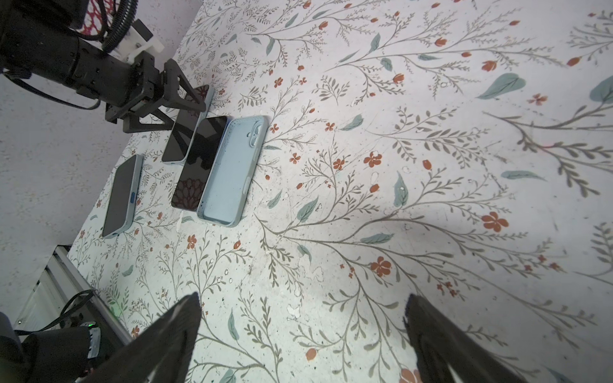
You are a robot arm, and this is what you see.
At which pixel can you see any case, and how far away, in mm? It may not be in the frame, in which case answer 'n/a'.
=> (130, 214), 376 millimetres
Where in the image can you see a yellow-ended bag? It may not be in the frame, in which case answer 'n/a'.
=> n/a
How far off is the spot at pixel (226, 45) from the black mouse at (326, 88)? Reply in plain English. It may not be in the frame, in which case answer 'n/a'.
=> n/a
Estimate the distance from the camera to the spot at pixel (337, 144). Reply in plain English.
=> Its depth is about 242 millimetres.
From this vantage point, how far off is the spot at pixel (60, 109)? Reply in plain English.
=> 451 millimetres, roughly.
